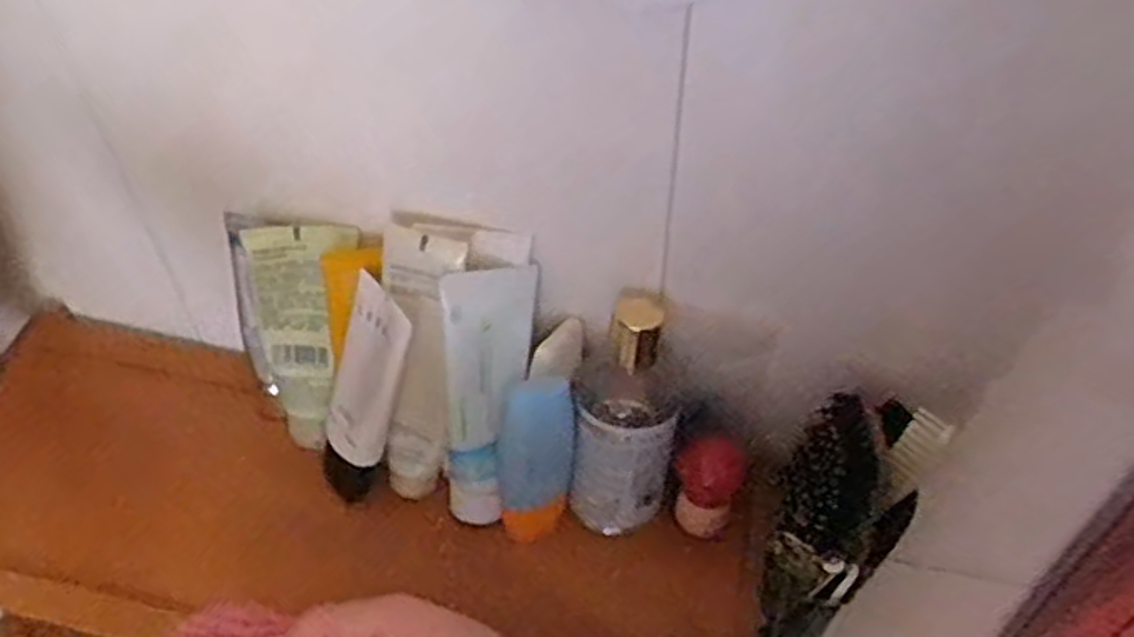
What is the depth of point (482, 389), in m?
0.496
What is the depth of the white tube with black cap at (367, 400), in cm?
51.8
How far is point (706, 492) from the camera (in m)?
0.508
